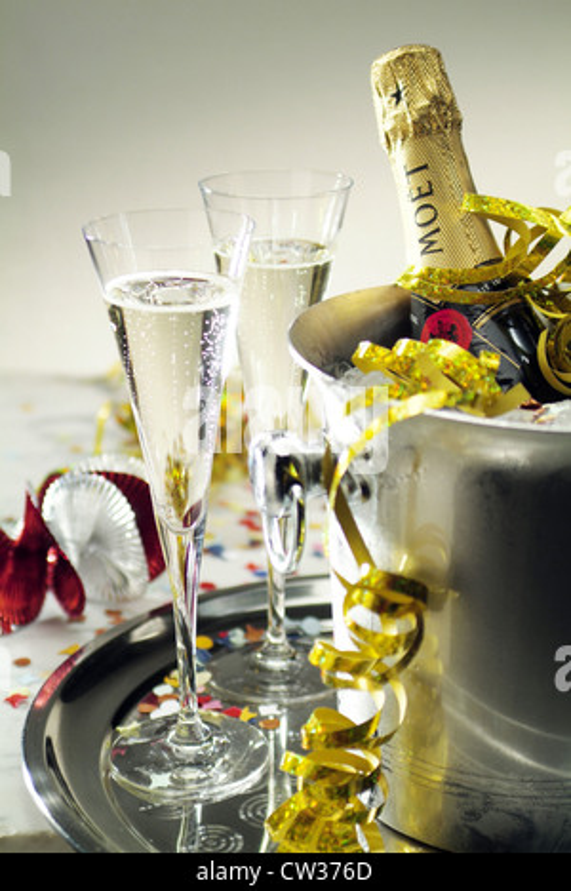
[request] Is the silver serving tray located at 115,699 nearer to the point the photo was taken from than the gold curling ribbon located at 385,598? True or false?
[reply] False.
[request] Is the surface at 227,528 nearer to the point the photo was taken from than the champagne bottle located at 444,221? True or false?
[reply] False.
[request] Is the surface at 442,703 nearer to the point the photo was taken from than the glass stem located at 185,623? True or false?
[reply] True.
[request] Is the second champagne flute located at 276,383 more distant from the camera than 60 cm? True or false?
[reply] True.
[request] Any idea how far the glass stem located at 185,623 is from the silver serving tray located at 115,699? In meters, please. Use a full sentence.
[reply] The vector from the glass stem located at 185,623 to the silver serving tray located at 115,699 has a length of 0.060 m.
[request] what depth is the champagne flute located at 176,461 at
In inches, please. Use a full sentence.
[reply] In this image, the depth of the champagne flute located at 176,461 is roughly 28.6 in.
